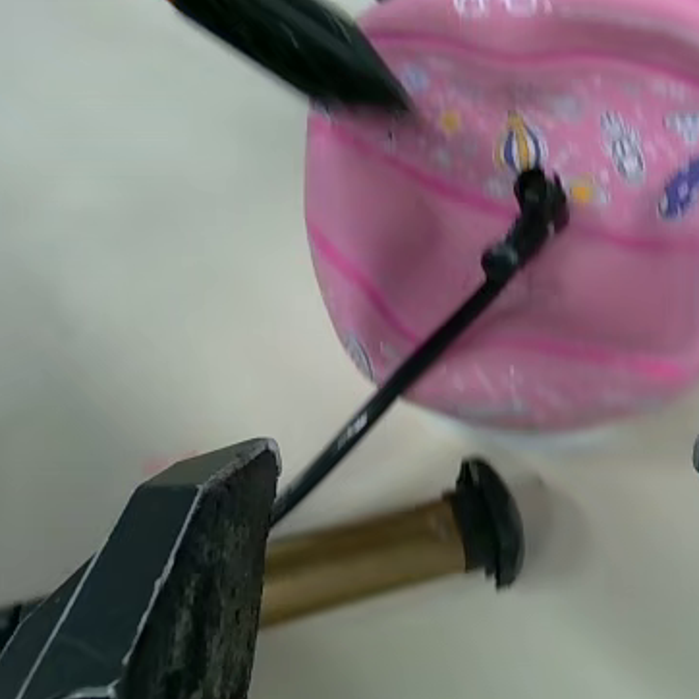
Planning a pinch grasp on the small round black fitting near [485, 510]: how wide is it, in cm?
2.0
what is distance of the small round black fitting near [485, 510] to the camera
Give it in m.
0.251
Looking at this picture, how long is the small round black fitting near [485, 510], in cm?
4.5
